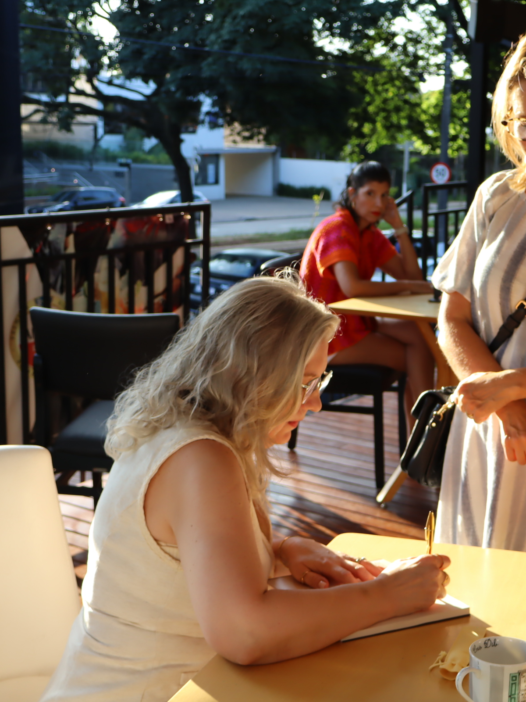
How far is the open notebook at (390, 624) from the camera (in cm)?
127.1
